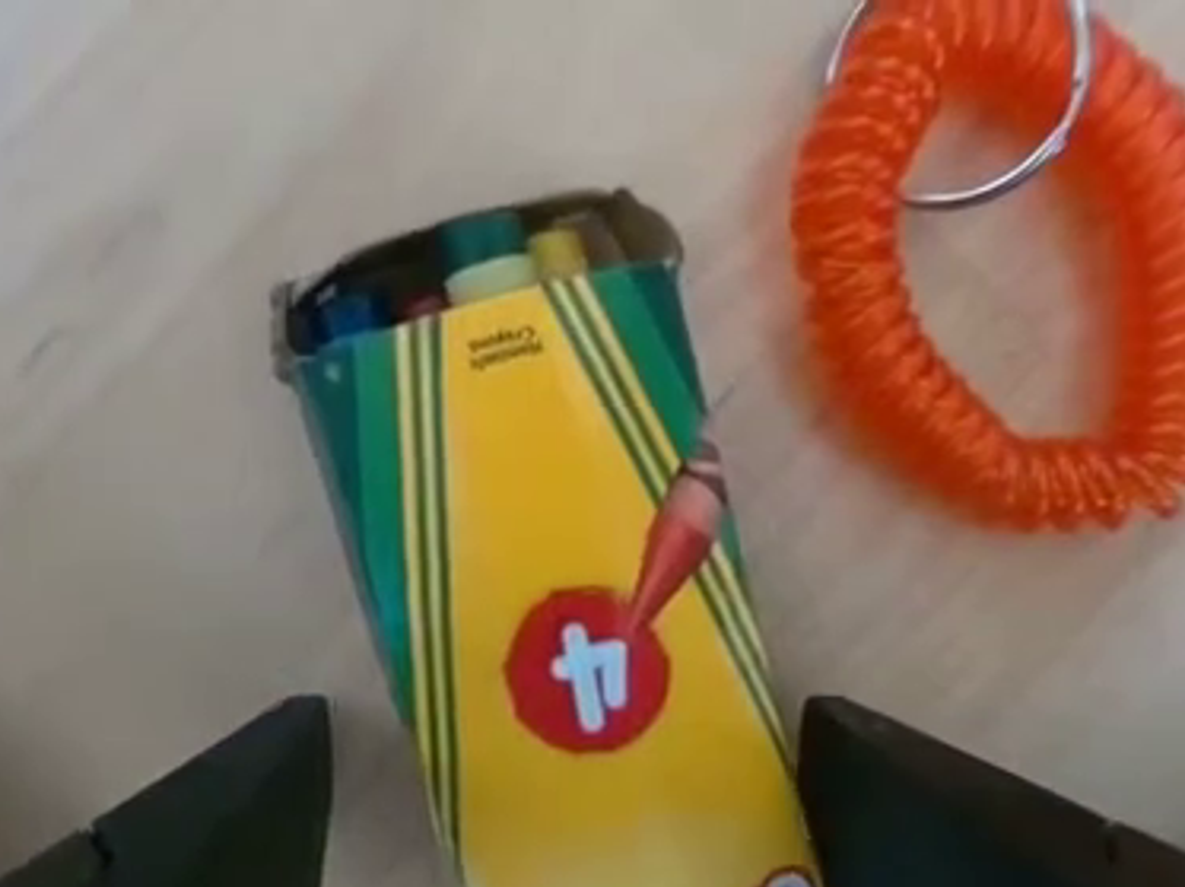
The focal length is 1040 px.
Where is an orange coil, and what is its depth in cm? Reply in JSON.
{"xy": [983, 49], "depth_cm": 10.1}
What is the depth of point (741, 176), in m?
0.108
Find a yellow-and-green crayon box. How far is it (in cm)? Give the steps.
Pixel: (481, 348)
Edges: (418, 736), (765, 657)
Size in the image = √((765 − 418)² + (736 − 657)²) = 356 px
Real size ≈ 3.3 cm
Distance from the camera = focal length × real size / size in the image = 1040 × 3.3 / 356 = 9.6 cm
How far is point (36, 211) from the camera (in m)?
0.106
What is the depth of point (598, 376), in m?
0.092
